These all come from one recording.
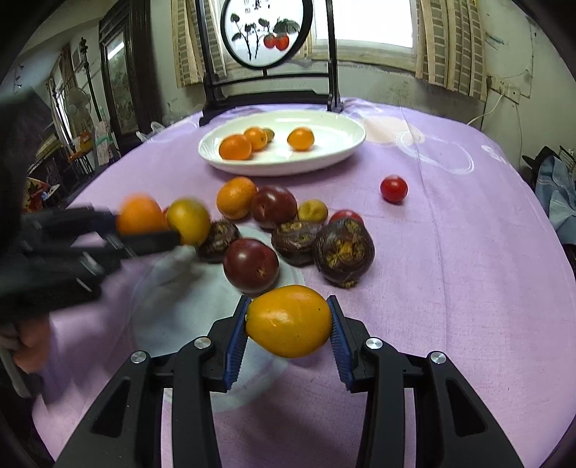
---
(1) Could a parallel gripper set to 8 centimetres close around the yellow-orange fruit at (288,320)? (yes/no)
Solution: Yes.
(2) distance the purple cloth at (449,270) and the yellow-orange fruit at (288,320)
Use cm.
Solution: 15.1
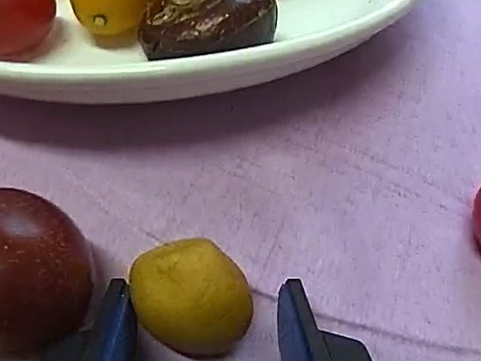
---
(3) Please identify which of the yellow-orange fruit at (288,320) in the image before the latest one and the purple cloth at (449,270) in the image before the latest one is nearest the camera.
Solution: yellow-orange fruit
